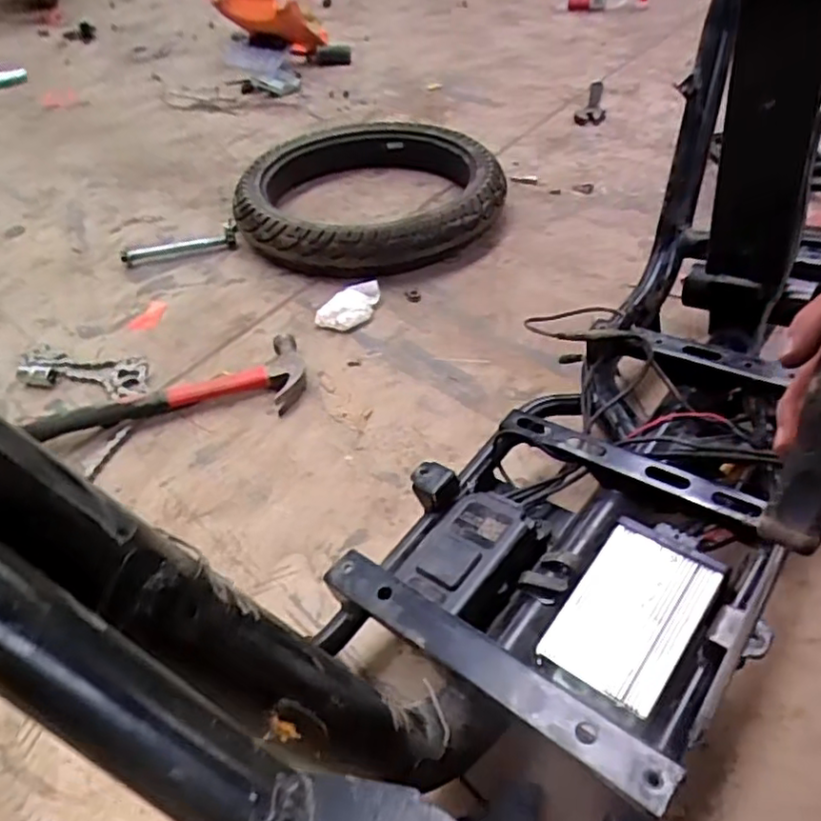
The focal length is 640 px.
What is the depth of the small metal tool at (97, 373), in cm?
69.9
